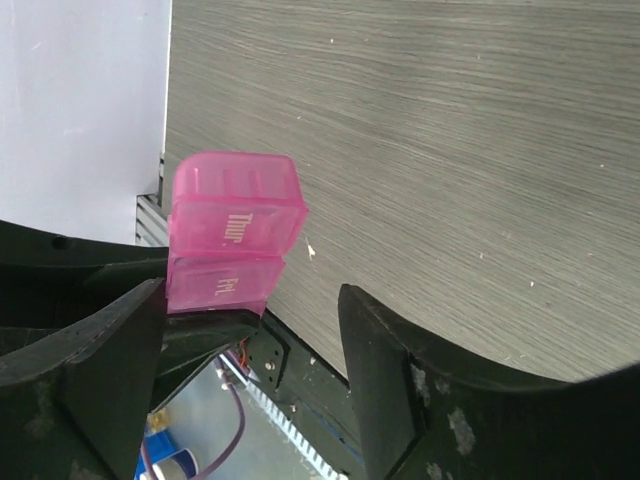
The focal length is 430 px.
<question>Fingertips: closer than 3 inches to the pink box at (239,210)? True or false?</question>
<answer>True.</answer>
